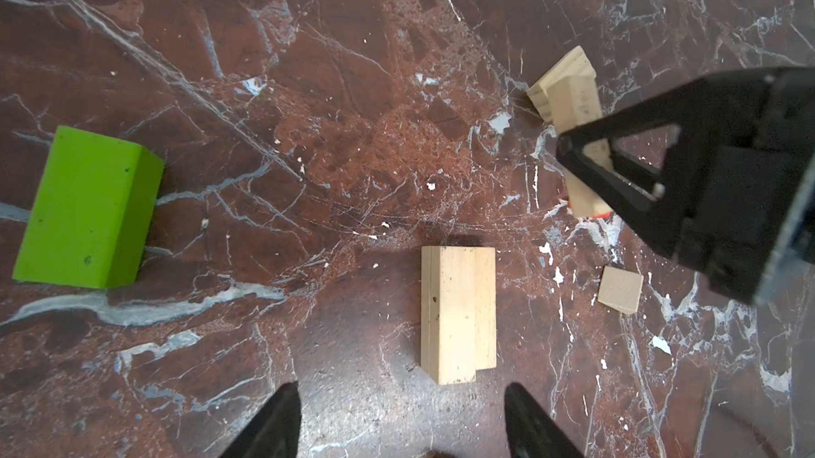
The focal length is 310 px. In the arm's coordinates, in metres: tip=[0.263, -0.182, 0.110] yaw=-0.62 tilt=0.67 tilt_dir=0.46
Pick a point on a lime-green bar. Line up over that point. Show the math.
Lime-green bar: at (100, 184)
Where the gripper would land: (344, 335)
Error right in the image ≈ -0.113 m
Error up in the image ≈ 0.074 m
Image right, in the arm's axes = (cos(yaw), sin(yaw)) = (cos(-0.62), sin(-0.62)) = (0.814, -0.581)
Image up, in the arm's axes = (-sin(yaw), cos(yaw)) = (0.581, 0.814)
Move = error right · image right + error up · image up = -0.113 · (0.814, -0.581) + 0.074 · (0.581, 0.814) = (-0.049, 0.126) m
Goal = tip + move = (0.263, -0.182) + (-0.049, 0.126) = (0.214, -0.056) m
Length of the move = √((-0.049)² + 0.126²) = 0.135 m
Lined up before the move (within 0.02 m)? 0.135 ≥ 0.02, so no
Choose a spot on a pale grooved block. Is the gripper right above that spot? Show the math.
Pale grooved block: at (621, 283)
Where the gripper would land: (344, 335)
Error right in the image ≈ 0.226 m
Error up in the image ≈ 0.024 m
Image right, in the arm's axes = (cos(yaw), sin(yaw)) = (cos(-0.62), sin(-0.62)) = (0.814, -0.581)
Image up, in the arm's axes = (-sin(yaw), cos(yaw)) = (0.581, 0.814)
Move = error right · image right + error up · image up = 0.226 · (0.814, -0.581) + 0.024 · (0.581, 0.814) = (0.198, -0.112) m
Goal = tip + move = (0.263, -0.182) + (0.198, -0.112) = (0.461, -0.294) m
Length of the move = √(0.198² + (-0.112)²) = 0.227 m
Lined up (within 0.02 m)? 0.227 ≥ 0.02, so no
